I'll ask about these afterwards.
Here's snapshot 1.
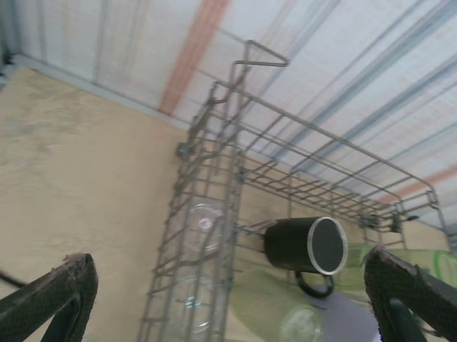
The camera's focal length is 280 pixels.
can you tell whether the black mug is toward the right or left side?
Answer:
right
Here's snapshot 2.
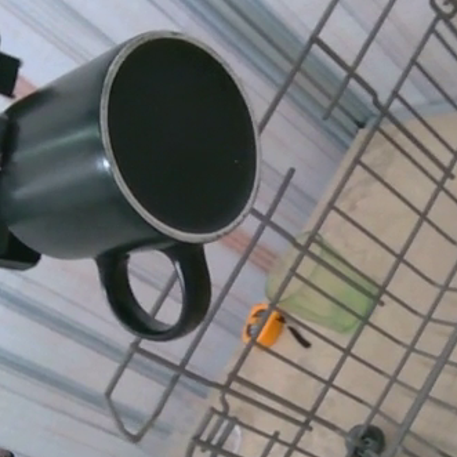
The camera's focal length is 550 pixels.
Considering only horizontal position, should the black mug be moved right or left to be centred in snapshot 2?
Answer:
right
